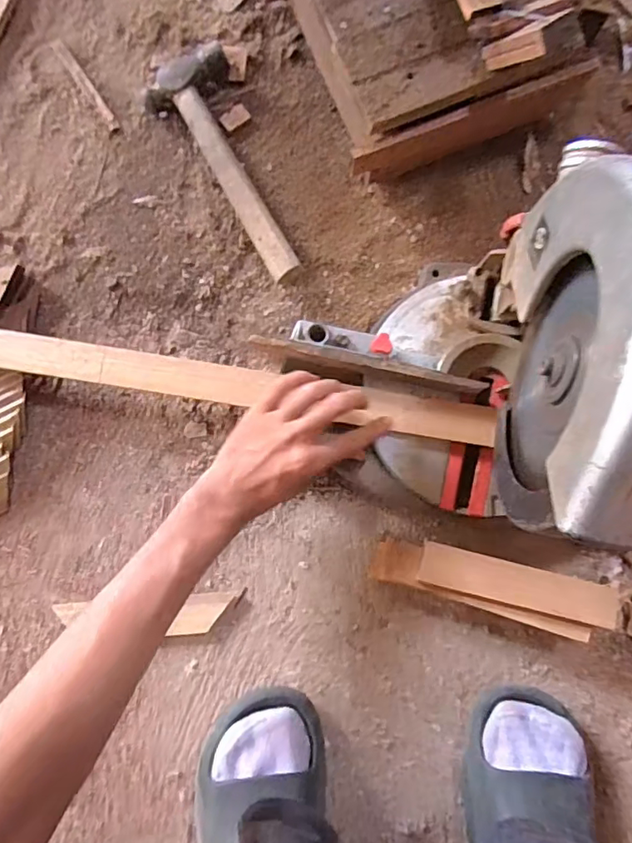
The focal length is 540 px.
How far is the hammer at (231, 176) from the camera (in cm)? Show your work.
Edges: (196, 47), (280, 283)
Physical size across the line of sight: about 25.4 cm
Size in pixels = sqrt((280 - 196)^2 + (283 - 47)^2) = 251 px
Depth = focal length * physical size / size in pixels = 540 * 25.4 / 251 = 54.6 cm
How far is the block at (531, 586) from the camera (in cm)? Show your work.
Edges: (421, 561), (619, 612)
Physical size across the line of sight: about 18.5 cm
Size in pixels = sqrt((619 - 421)^2 + (612 - 561)^2) = 204 px
Depth = focal length * physical size / size in pixels = 540 * 18.5 / 204 = 49.0 cm
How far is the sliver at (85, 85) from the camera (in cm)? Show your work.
Edges: (54, 40), (116, 132)
Physical size across the line of sight: about 11.8 cm
Size in pixels = sqrt((116 - 54)^2 + (132 - 40)^2) = 111 px
Depth = focal length * physical size / size in pixels = 540 * 11.8 / 111 = 57.4 cm
